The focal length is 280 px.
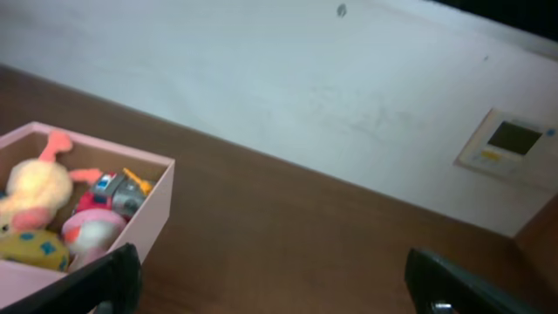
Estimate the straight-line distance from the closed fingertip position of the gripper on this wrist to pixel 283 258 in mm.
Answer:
351

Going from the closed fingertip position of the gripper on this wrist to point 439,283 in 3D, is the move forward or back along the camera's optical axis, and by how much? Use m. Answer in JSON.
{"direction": "back", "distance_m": 0.018}

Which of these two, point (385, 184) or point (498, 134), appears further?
point (385, 184)

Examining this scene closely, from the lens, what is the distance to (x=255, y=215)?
1.589 feet

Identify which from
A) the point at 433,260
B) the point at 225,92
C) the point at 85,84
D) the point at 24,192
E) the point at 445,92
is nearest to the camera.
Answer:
the point at 433,260

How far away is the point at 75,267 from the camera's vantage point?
0.28 m

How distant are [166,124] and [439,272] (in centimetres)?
66.5

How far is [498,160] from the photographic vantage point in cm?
57.7

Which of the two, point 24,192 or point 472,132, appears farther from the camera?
point 472,132

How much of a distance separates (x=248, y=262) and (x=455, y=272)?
14.22 inches

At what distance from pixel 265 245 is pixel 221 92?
356 millimetres

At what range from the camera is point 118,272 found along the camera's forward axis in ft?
0.27

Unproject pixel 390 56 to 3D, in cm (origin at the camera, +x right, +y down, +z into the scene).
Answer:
(21.6, -18.9, 53.4)

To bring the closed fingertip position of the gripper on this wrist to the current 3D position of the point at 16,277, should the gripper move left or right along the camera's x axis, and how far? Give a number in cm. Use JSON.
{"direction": "left", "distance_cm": 19.6}

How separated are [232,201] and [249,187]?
0.199ft

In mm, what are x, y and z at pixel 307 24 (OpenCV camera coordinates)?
(59, -249, 536)

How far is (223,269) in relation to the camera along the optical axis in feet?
1.25

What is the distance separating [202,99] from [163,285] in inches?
16.54

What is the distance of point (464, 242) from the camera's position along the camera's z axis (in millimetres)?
597

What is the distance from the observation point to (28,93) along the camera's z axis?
604mm

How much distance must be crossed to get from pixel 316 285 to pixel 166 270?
206 millimetres

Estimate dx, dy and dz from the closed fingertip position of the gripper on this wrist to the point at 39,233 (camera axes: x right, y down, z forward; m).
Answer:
(-0.227, 0.039, 0.174)

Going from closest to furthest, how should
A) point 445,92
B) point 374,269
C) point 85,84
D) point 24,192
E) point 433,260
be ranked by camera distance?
point 433,260 < point 24,192 < point 374,269 < point 445,92 < point 85,84

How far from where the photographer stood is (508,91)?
525mm

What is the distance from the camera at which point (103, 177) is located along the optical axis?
35.3 centimetres

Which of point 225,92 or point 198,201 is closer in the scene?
point 198,201

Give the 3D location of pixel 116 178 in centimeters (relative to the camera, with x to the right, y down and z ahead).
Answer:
(-20.6, 2.9, 36.2)
